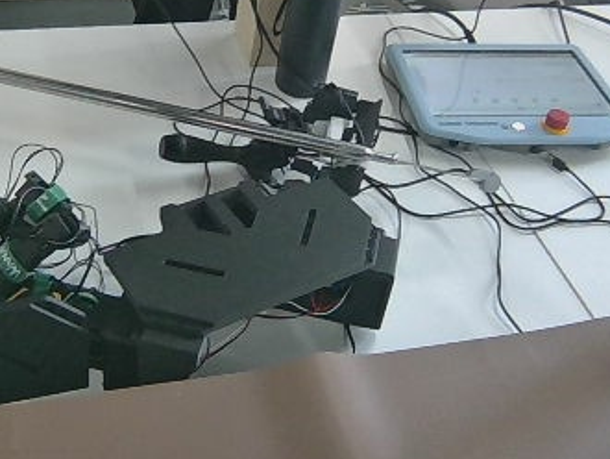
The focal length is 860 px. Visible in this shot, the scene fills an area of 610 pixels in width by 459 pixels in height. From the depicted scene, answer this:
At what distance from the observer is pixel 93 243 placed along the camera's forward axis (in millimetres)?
857

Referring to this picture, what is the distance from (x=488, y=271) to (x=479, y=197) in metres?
0.118

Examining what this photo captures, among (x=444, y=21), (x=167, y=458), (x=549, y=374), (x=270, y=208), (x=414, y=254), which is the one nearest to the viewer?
(x=167, y=458)

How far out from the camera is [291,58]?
3.613 feet

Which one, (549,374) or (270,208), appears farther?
(270,208)

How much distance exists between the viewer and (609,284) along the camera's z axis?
97.6 cm

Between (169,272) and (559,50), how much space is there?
2.505ft

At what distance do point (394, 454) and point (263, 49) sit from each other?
660mm

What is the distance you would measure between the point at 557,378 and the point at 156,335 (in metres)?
0.326

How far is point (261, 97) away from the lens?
110.9cm

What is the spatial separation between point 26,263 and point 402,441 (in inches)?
13.89

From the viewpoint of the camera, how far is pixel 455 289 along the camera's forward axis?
93.6cm

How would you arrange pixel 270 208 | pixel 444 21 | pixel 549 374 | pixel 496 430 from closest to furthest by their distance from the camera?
pixel 496 430
pixel 549 374
pixel 270 208
pixel 444 21

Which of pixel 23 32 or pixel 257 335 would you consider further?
pixel 23 32

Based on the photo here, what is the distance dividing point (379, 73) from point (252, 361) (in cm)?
54.0

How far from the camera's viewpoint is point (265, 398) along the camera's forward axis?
2.202ft

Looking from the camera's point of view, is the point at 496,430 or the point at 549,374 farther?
the point at 549,374

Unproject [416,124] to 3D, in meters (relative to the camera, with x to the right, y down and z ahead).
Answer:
(0.140, -0.132, 1.094)

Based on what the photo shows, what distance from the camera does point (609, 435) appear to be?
27.64 inches

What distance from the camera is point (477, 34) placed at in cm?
128.1

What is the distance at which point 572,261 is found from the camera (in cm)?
99.1

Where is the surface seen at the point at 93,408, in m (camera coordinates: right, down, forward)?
(-0.157, 0.132, 0.639)

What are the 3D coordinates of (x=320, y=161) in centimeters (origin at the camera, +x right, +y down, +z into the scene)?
(1.7, -7.5, 96.0)
